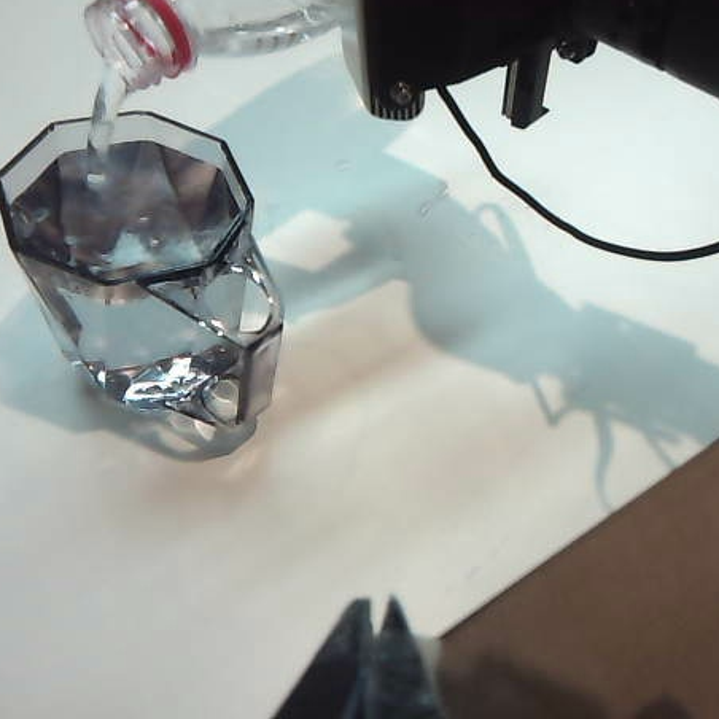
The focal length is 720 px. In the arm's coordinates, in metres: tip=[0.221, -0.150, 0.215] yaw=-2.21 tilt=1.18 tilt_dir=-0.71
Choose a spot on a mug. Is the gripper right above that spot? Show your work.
Mug: at (132, 282)
Spot straight below the gripper: below the image
Gap right in the image ≈ -0.075 m
Gap up in the image ≈ 0.123 m
Image right, in the arm's axes = (cos(yaw), sin(yaw)) = (cos(-2.21), sin(-2.21)) = (-0.597, -0.803)
Image up, in the arm's axes = (-sin(yaw), cos(yaw)) = (0.803, -0.597)
Move = gap right × image right + gap up × image up = -0.075 × (-0.597, -0.803) + 0.123 × (0.803, -0.597) = (0.144, -0.013) m
New position = tip + move = (0.221, -0.150) + (0.144, -0.013) = (0.365, -0.163) m
Distance to move = √(0.144² + (-0.013)²) = 0.145 m
Lined up (within 0.02 m)? 0.145 ≥ 0.02, so no
